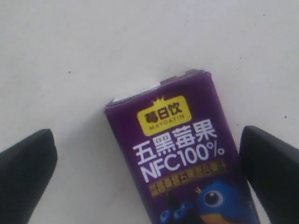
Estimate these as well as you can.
The distance from the camera to the box at (180,154) comes out to 10 cm.
For alignment with the box at (180,154), the direction of travel is right.
